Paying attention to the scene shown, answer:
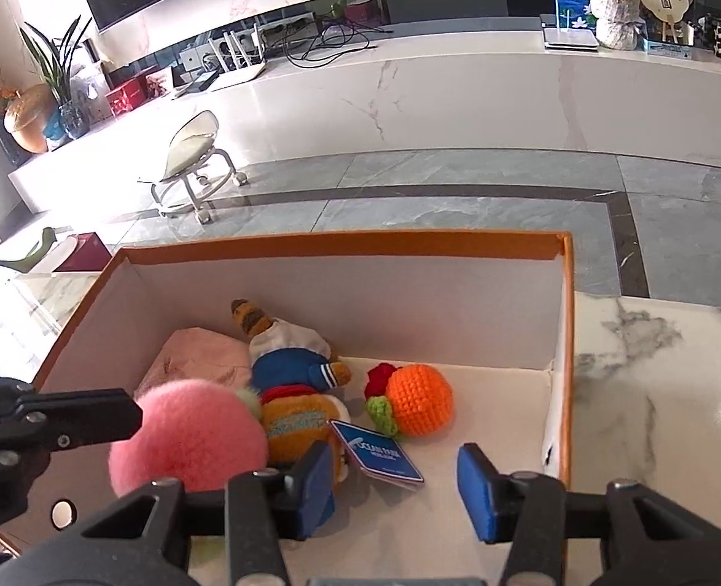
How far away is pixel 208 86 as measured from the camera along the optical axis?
4.746ft

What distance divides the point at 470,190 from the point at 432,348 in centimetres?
93.3

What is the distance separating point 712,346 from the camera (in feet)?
0.831

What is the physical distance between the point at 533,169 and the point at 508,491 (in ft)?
3.942

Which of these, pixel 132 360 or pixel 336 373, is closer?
pixel 336 373

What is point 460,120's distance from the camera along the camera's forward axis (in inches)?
48.46

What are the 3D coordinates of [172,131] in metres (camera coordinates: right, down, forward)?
(-0.693, -0.602, 1.522)

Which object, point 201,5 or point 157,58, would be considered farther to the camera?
point 157,58

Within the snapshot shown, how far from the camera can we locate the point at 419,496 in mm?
240

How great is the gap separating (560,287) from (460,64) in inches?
42.97

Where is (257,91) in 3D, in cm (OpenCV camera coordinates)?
(-33.3, -64.2, 133.6)

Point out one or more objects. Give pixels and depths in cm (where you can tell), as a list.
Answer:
- orange-rimmed box (344,241): 24.0 cm
- pink pompom (190,434)
- plush doll (292,388): 25.2 cm

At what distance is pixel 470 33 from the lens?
1.224 meters

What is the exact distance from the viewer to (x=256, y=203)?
1.361m

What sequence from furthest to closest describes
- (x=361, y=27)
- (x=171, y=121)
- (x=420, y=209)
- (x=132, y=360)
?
(x=171, y=121), (x=361, y=27), (x=420, y=209), (x=132, y=360)

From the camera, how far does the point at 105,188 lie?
5.912ft

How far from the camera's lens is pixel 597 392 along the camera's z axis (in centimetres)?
25.8

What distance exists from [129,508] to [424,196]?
1150 mm
